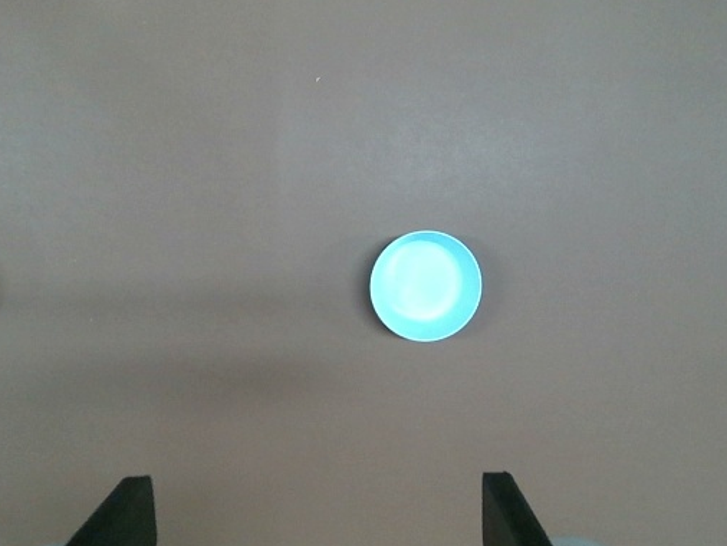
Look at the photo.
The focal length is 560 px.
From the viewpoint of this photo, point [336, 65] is 612 mm away.
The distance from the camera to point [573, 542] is 672 mm.
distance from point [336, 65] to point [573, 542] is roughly 629 mm
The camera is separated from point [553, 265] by 645 mm.
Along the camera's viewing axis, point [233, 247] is 633 mm out.
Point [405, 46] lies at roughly 611 mm from the camera.
